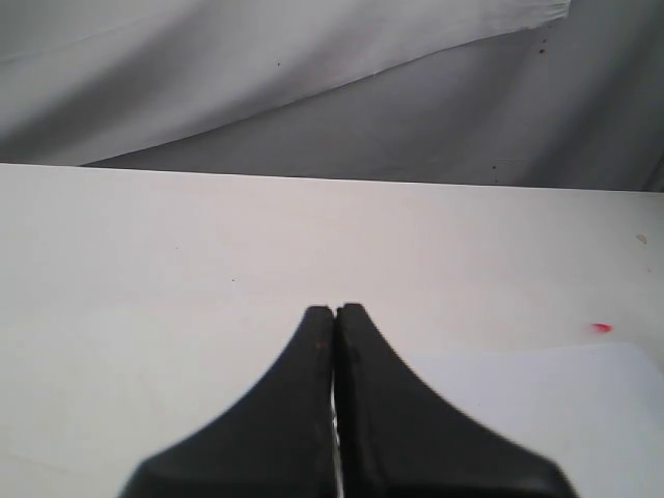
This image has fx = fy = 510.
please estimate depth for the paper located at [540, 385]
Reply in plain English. The paper located at [540, 385] sits 17.5 in from the camera.
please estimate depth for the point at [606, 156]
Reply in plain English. The point at [606, 156] sits 48.6 in from the camera.
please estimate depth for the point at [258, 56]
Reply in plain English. The point at [258, 56] sits 35.2 in from the camera.
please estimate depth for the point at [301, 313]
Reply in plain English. The point at [301, 313] sits 18.4 in from the camera.
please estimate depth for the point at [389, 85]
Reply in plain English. The point at [389, 85] sits 39.8 in from the camera.
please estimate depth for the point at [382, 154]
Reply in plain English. The point at [382, 154] sits 43.3 in from the camera.
